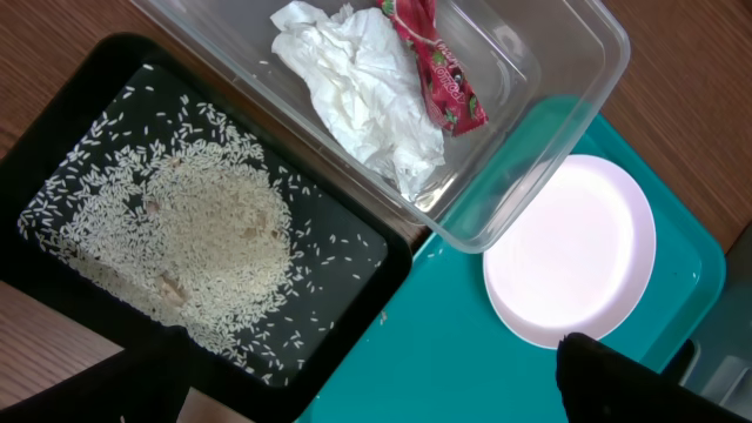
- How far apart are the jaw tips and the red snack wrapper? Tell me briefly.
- Around 22.9 centimetres, I'd say.
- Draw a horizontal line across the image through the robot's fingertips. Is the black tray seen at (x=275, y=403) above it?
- Nope.
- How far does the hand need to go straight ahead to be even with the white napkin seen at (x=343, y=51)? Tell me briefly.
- About 23.9 centimetres.
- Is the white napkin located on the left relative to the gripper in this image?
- yep
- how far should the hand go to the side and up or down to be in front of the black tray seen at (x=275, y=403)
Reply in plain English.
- 8.8 centimetres to the left and 22.2 centimetres down to line up with the black tray.
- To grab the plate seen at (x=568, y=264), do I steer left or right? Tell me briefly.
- Right.
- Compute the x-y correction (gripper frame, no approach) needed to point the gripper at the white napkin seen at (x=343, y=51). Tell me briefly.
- You'd move 2.5 centimetres to the left and 5.5 centimetres up.
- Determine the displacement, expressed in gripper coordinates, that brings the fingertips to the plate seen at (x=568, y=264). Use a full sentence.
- Shift 19.0 centimetres to the right, 14.1 centimetres down and 24.7 centimetres forward.
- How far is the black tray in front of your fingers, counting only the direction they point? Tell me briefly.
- 15.2 centimetres ahead.
